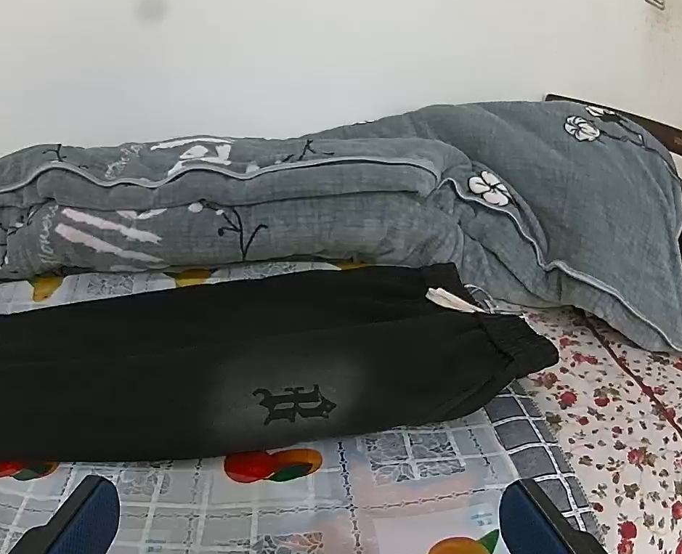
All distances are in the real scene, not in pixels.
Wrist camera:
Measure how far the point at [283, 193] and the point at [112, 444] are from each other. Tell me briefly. 15 in
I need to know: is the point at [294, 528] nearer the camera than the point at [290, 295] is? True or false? True
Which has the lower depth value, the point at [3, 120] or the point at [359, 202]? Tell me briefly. the point at [359, 202]
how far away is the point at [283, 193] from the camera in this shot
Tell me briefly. Maybe 24 in.
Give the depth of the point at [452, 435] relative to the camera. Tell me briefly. It's about 15 in away.
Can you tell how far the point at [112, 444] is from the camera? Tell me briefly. That's 13 in.
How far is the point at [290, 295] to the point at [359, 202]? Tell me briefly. Somewhere around 6 in.
